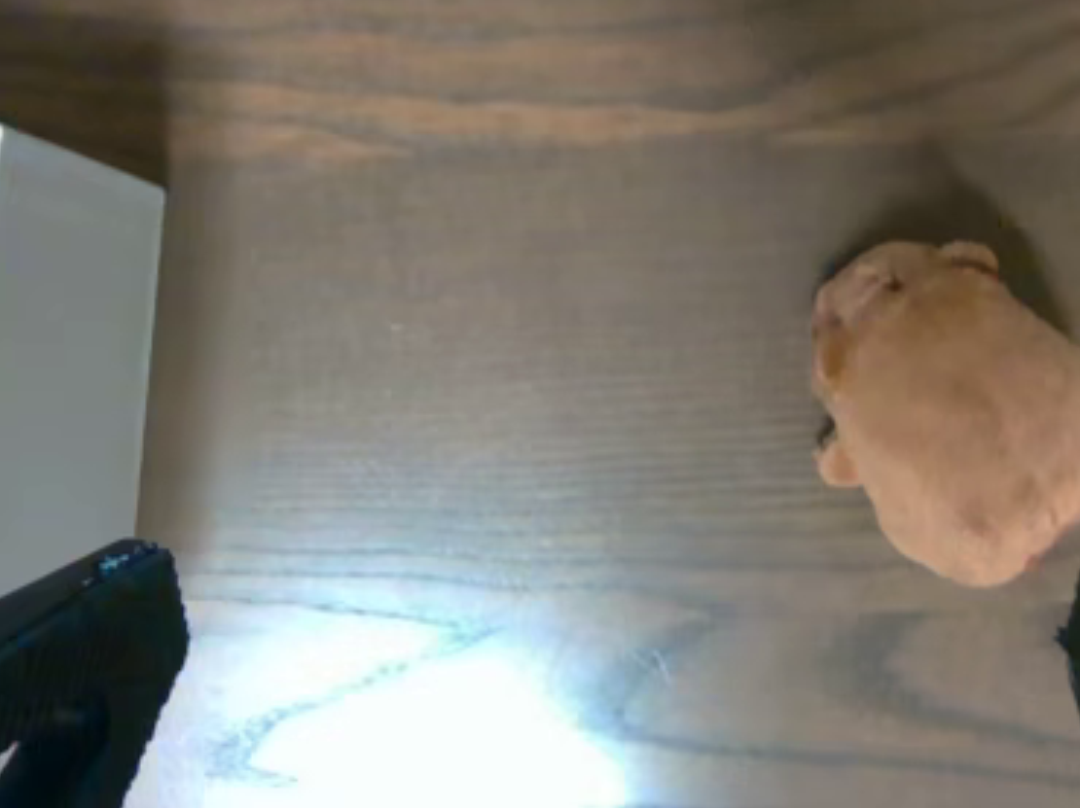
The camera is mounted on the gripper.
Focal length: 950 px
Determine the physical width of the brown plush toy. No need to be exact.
A grasp on the brown plush toy requires a jaw opening of about 11 centimeters.
